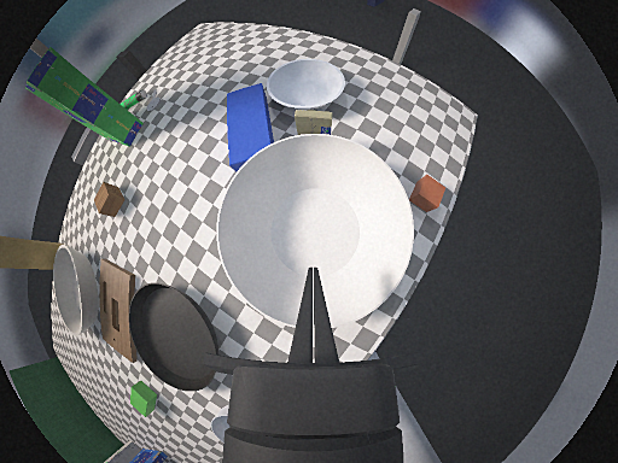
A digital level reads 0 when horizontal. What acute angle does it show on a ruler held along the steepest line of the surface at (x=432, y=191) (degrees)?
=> 0
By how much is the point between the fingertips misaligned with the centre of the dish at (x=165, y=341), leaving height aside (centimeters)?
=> 17.8
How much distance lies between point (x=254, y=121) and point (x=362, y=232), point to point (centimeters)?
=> 14.4
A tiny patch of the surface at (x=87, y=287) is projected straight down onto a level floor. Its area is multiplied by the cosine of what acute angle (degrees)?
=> 71
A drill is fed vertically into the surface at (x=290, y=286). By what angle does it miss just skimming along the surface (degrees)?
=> 49
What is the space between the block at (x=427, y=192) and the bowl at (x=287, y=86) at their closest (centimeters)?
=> 11.5
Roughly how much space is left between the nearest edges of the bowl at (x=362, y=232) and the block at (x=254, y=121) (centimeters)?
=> 0.8
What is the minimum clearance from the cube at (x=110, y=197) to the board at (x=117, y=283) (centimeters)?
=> 6.2
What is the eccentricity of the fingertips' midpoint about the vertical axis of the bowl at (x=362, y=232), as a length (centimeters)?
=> 2.8
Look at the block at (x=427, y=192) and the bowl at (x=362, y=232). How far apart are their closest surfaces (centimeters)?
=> 2.8
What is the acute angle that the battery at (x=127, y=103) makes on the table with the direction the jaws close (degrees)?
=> 8
